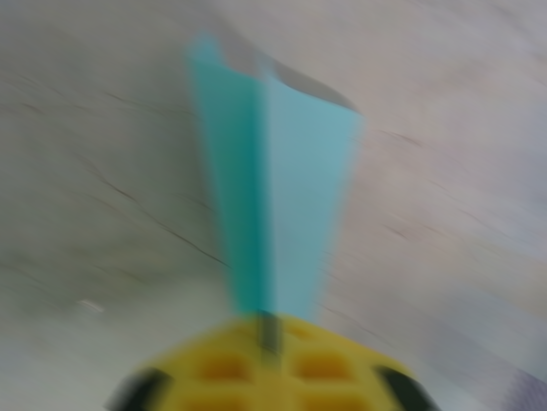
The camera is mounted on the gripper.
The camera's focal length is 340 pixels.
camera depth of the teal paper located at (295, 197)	5 inches
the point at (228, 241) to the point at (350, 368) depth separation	2 inches
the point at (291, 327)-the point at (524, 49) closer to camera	The point at (291, 327)
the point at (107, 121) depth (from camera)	3 inches
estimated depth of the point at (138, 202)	4 inches
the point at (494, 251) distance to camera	11 inches
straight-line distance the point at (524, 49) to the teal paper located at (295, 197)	7 inches
